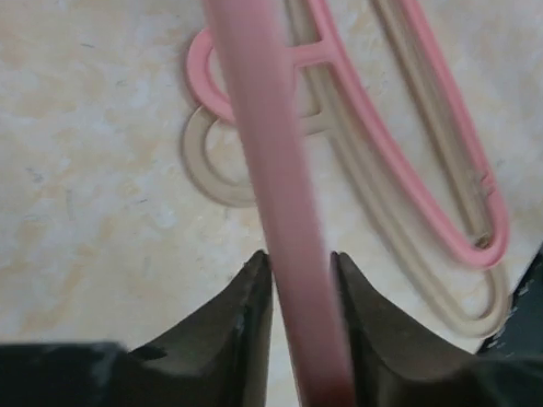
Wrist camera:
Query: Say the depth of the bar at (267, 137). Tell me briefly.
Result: I'd estimate 4.3 inches.
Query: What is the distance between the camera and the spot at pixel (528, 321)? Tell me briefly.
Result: 15.9 inches from the camera.
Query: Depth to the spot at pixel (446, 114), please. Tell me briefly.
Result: About 16.0 inches.
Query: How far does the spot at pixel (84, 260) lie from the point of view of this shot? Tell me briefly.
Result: Somewhere near 11.1 inches.
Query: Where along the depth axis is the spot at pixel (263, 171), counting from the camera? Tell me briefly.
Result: 4.4 inches, roughly.
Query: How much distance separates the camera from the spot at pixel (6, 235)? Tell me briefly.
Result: Roughly 10.6 inches.
